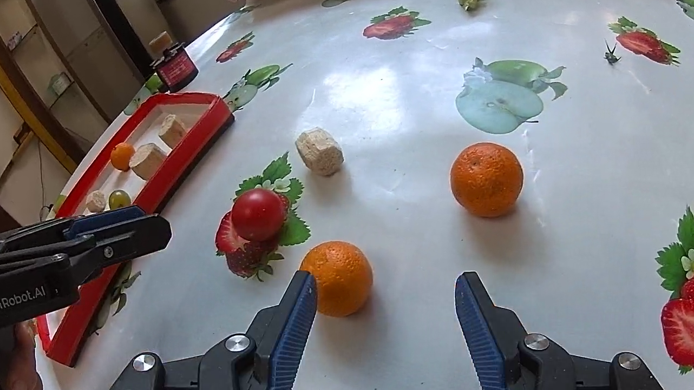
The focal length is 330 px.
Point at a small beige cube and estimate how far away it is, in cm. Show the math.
Pixel: (319, 151)
Edge pixels: (307, 130), (333, 173)
Size in the image = √((333 − 307)² + (173 − 130)²) = 50 px
Physical size ≈ 3.2 cm
Distance = focal length × physical size / size in the image = 330 × 3.2 / 50 = 21.1 cm
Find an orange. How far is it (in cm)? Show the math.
Pixel: (484, 173)
Edge pixels: (469, 211), (502, 146)
Size in the image = √((502 − 469)² + (211 − 146)²) = 73 px
Physical size ≈ 3.5 cm
Distance = focal length × physical size / size in the image = 330 × 3.5 / 73 = 15.8 cm
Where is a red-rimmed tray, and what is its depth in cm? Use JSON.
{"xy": [205, 114], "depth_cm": 25.9}
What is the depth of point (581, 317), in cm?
12.0
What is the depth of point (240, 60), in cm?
40.1
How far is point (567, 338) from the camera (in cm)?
11.6
